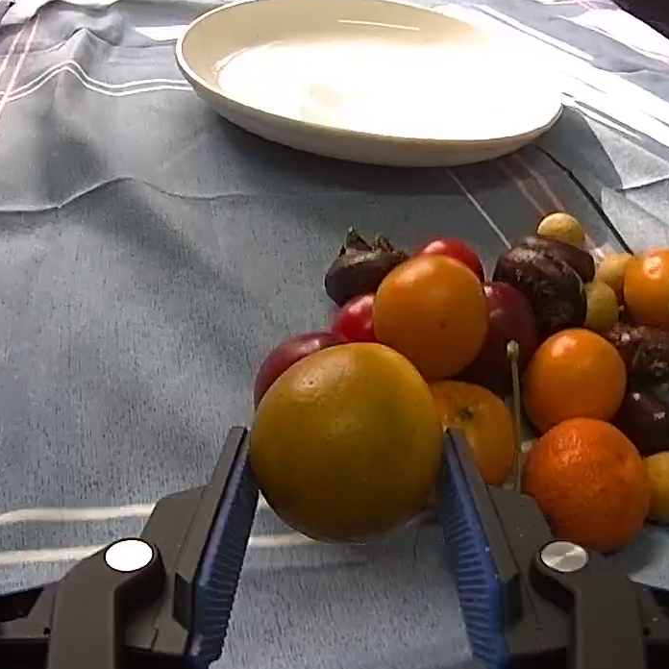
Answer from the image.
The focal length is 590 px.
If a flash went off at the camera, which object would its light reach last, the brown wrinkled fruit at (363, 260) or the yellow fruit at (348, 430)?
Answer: the brown wrinkled fruit
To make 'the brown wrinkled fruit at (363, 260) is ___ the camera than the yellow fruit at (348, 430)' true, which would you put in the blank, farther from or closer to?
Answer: farther from
